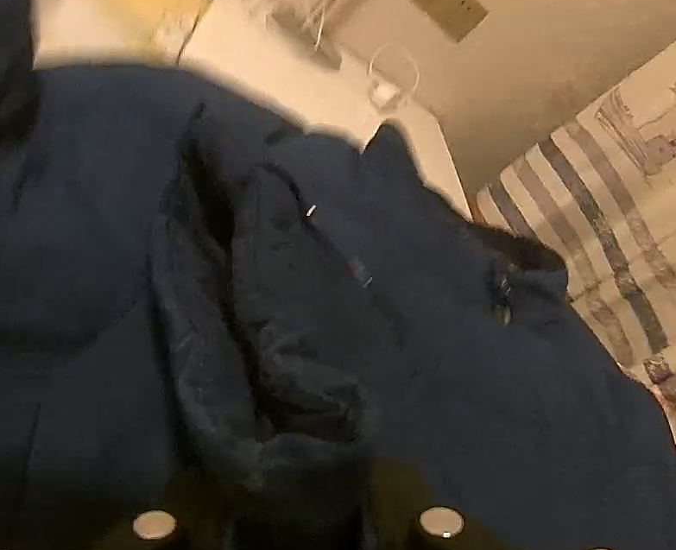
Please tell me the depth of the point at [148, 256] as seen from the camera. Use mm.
The camera is 150 mm from the point at [148, 256].
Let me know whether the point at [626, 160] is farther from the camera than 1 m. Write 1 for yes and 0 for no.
0
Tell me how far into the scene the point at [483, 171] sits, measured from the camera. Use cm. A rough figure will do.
118 cm from the camera.
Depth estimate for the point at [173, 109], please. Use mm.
Roughly 203 mm.
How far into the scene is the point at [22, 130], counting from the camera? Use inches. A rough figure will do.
It's 5 in away.
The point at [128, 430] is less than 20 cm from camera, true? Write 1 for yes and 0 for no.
1
